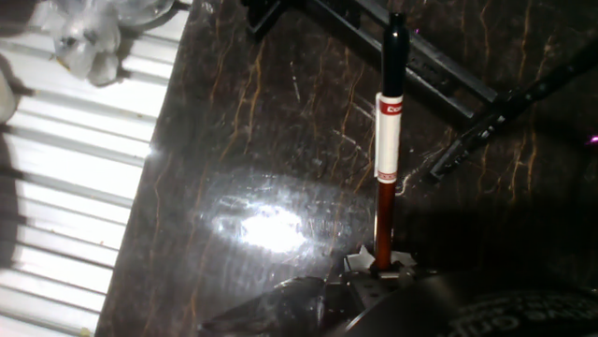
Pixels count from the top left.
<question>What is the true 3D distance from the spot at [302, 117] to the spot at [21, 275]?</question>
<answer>338 millimeters</answer>
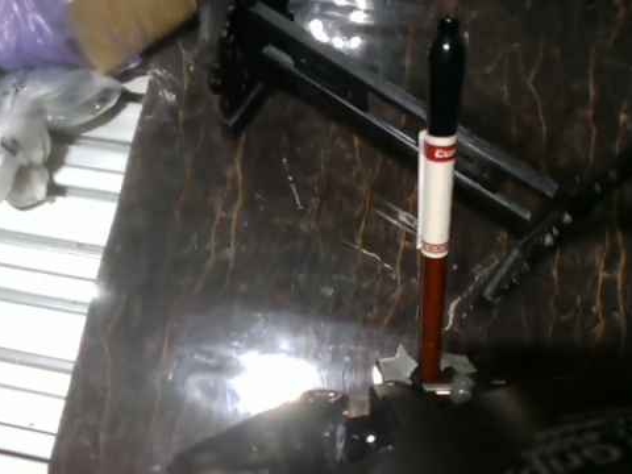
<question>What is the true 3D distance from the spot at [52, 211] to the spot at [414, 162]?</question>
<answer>293 millimeters</answer>
